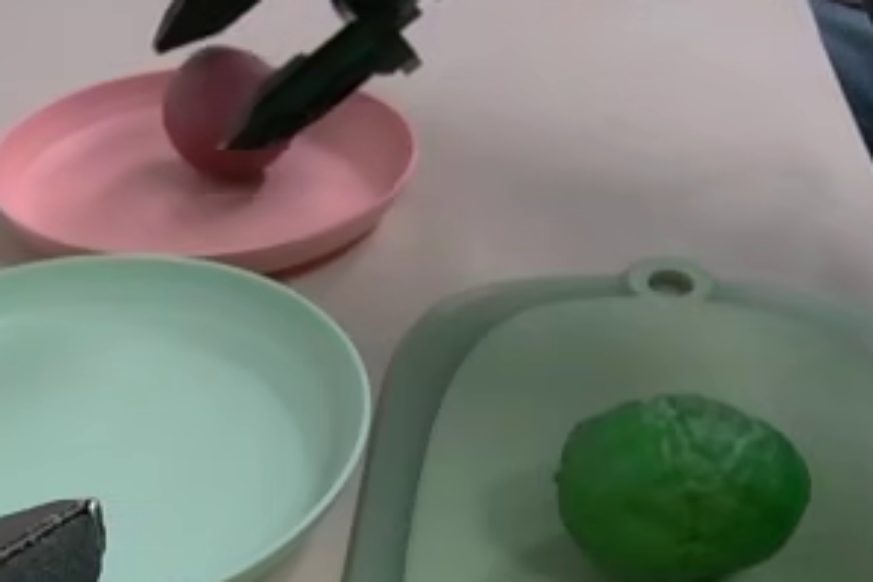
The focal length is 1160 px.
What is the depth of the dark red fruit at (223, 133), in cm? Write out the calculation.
Real span ≈ 5.9 cm
Edge pixels: (207, 48), (233, 183)
Span in pixels = √((233 − 207)² + (183 − 48)²) = 137 px
Distance = focal length × real span / span in pixels = 1160 × 5.9 / 137 = 50.0 cm
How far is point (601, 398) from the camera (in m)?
0.401
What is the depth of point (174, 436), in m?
0.386
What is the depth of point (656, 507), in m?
0.310
